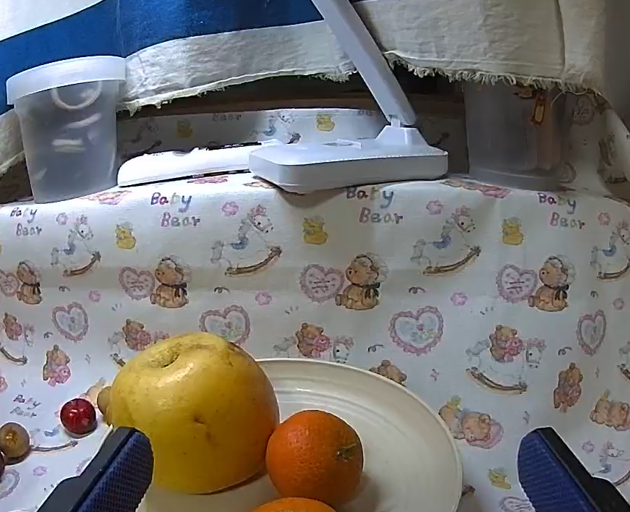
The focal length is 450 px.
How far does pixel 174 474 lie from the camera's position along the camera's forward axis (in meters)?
0.182

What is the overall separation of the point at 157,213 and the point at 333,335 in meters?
0.146

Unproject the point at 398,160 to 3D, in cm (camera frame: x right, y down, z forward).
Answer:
(5.4, -6.3, 28.3)

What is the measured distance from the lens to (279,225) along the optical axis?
11.23 inches

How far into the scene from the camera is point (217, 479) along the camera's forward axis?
18.9 centimetres

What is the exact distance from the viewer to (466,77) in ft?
0.770

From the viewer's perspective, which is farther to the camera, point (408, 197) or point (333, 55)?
point (333, 55)

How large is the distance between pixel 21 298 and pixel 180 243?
0.161 meters

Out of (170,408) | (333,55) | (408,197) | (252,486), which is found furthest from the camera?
(333,55)

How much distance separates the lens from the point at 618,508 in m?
0.058

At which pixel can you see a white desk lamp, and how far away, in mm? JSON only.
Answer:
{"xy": [348, 162], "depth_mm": 269}

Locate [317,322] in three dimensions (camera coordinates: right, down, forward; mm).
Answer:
(2, 44, 297)

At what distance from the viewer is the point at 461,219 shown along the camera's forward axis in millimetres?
278

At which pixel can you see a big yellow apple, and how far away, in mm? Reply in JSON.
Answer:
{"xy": [196, 411], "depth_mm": 184}

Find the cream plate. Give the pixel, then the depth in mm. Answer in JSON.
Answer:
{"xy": [409, 466], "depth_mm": 220}

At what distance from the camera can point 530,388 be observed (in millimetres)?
256

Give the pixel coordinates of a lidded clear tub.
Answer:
(67,129)

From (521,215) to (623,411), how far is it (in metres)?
0.173

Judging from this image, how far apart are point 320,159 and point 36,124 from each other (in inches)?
8.73

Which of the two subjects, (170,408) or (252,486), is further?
(252,486)

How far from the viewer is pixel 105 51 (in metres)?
0.331
